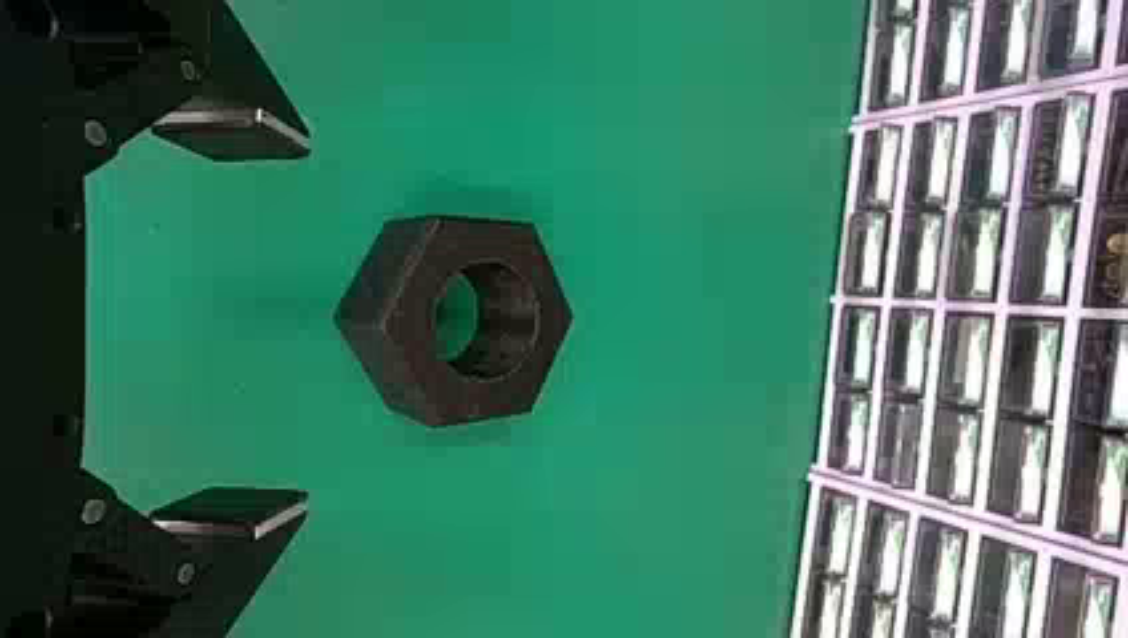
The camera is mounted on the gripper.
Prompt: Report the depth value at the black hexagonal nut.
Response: The black hexagonal nut sits about 24.4 cm away.

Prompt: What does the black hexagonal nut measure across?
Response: It's about 9.7 cm across.

